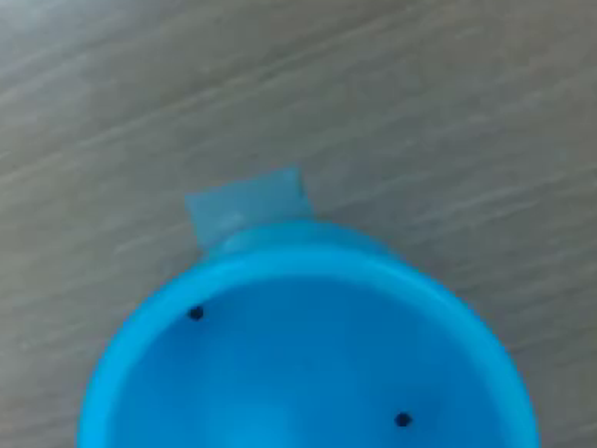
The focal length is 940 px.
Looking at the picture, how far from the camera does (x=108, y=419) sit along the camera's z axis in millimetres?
203

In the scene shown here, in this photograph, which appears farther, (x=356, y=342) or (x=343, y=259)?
(x=356, y=342)

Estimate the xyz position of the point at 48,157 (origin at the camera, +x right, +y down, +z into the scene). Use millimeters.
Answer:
(-71, -19, 263)

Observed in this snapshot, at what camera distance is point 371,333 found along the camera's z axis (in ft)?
0.879

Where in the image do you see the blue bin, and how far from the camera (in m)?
(111, 422), 0.205 m

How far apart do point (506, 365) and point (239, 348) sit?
0.310 feet

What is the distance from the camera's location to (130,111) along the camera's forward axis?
0.260 meters

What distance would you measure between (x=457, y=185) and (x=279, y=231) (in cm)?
5.5

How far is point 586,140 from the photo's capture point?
0.263 meters

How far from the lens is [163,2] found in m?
0.254

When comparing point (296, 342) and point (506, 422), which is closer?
point (506, 422)

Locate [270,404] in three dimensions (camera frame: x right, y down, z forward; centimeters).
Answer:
(-0.8, 5.3, 27.3)

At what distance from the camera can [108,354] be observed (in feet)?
0.654

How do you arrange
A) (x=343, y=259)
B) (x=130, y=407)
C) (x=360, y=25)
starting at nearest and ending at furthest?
(x=343, y=259) → (x=130, y=407) → (x=360, y=25)

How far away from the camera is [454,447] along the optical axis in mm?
246

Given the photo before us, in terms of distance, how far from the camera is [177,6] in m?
0.255

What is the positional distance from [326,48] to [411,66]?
0.023m
